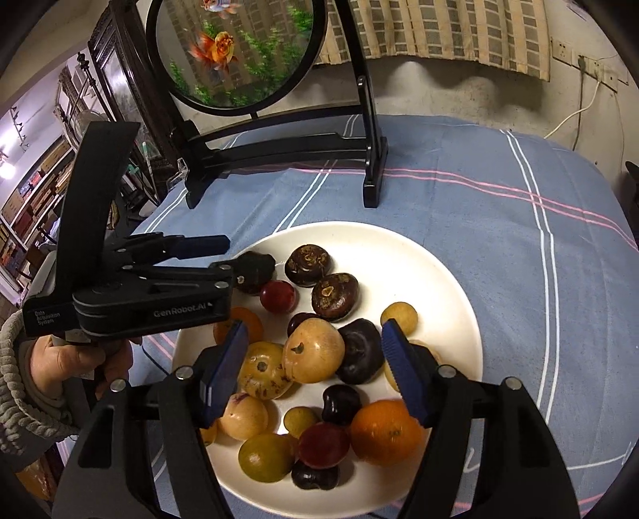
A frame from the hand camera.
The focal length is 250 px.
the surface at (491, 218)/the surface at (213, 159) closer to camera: the surface at (491, 218)
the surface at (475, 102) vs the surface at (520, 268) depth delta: 43 cm
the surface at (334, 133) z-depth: 31 cm
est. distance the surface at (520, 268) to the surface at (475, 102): 81 cm
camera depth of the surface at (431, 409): 6 cm
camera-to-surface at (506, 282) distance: 17 cm
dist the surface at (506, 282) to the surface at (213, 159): 50 cm
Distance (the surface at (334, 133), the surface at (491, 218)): 23 cm
